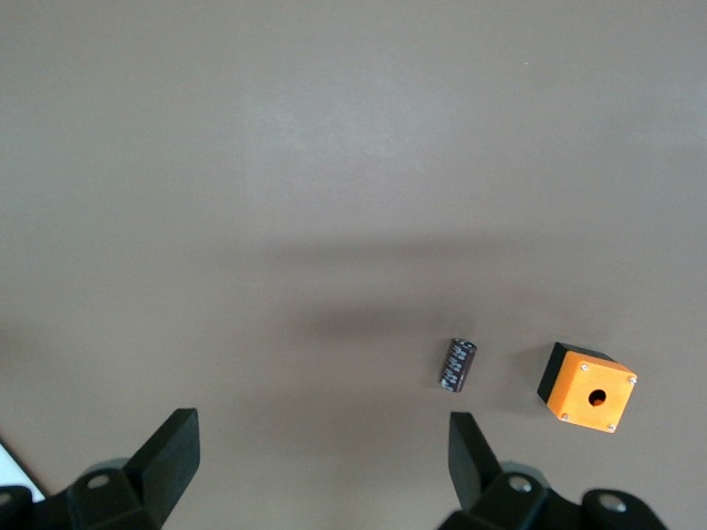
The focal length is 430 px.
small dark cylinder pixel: x=458, y=364
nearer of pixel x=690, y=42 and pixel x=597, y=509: Pixel x=597, y=509
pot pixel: No pot in view
